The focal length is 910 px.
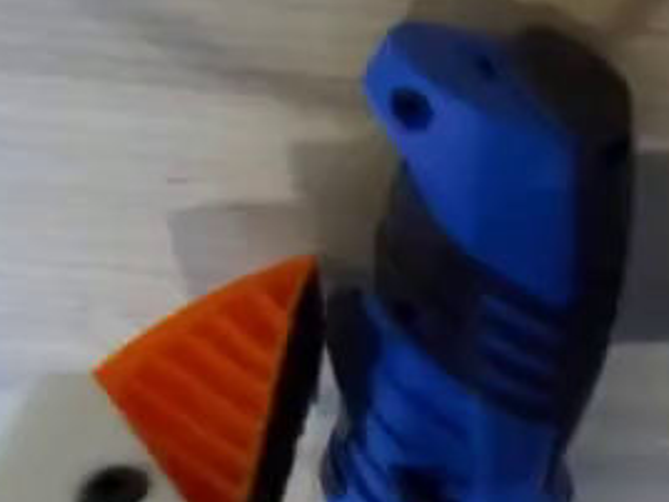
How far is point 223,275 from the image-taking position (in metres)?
0.209

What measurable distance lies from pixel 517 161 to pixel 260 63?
0.194ft

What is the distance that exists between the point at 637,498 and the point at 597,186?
12.8cm

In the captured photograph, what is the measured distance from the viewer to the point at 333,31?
0.168m

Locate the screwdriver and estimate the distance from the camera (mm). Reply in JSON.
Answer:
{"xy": [485, 290], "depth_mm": 153}

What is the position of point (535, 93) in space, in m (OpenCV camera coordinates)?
(0.032, -0.025, 0.143)

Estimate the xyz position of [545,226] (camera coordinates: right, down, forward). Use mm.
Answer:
(34, -4, 144)

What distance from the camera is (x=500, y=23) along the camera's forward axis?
0.161 m

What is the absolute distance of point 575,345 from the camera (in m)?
0.160

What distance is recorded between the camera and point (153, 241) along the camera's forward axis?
0.206 meters

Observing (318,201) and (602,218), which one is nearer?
(602,218)

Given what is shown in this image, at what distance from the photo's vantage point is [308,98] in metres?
0.177

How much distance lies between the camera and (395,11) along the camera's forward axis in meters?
0.163

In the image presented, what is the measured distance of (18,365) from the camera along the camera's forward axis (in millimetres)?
236

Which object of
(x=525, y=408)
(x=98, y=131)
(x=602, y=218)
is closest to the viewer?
(x=602, y=218)

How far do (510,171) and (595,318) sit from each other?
37 mm

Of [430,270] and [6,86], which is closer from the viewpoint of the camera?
[430,270]

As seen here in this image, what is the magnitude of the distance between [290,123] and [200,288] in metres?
0.049
